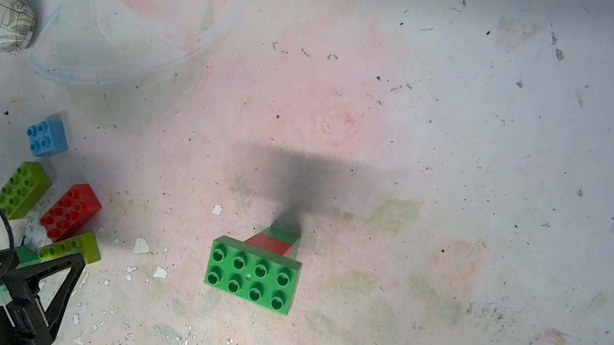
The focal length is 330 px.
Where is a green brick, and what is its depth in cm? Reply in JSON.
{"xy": [246, 270], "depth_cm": 23.0}
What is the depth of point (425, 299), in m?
0.29
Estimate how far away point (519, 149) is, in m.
0.27
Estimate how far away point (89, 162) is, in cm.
38.7
